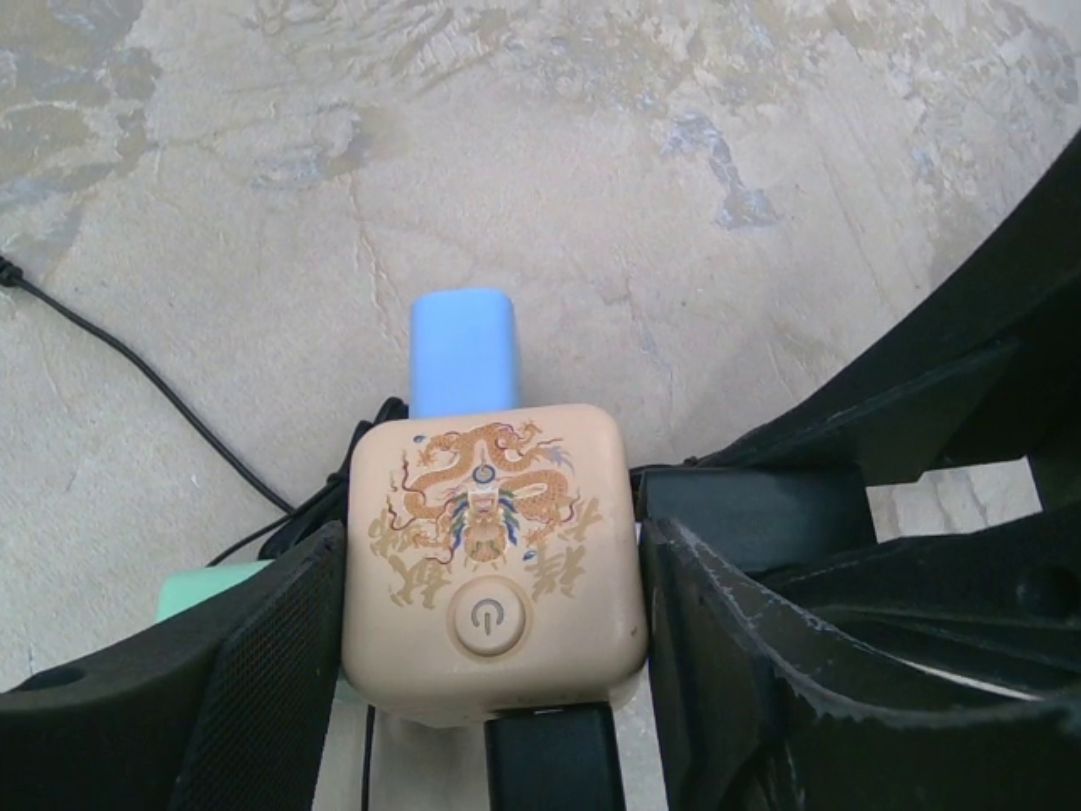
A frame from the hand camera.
Q: With the gripper opened to 100 mm, will the beige socket seen at x=492, y=624 fit between the fingers?
A: Yes
Q: What distance separates the beige socket seen at x=492, y=624 from the camera (mm)?
A: From the viewpoint of this photo, the beige socket seen at x=492, y=624 is 128 mm away.
